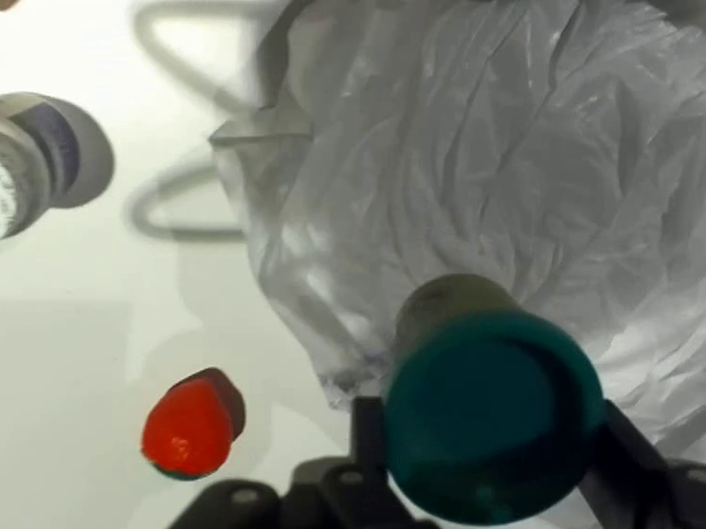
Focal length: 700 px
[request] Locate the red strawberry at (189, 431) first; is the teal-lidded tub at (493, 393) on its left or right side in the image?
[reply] right
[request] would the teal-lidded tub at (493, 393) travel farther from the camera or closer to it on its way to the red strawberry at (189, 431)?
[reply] farther
